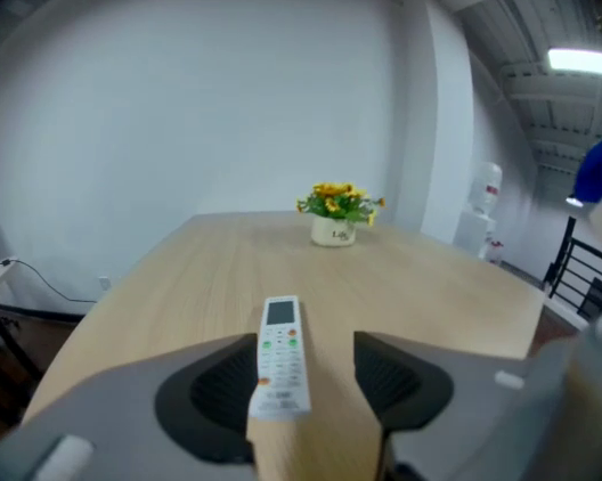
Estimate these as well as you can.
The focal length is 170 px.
Operator: How much extra distance from the camera does the table near (176, 293) have compared with the spot at (268, 388)?
Robot: 11.3 cm
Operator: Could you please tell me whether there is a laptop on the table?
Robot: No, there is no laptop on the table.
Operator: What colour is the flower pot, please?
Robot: White
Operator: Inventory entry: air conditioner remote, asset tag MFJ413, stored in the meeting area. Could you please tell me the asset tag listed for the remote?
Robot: MFJ413
Operator: The remote near (283, 353) is how far from the camera?
Robot: 14.2 cm
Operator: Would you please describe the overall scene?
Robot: A gripper with two dark fingertips is reaching over a light wood table in an indoor room with pale walls. A remote control lies between the fingertips, and a small pot of flowers stands farther back. A water dispenser and a dark railing can be seen in the background on the right.
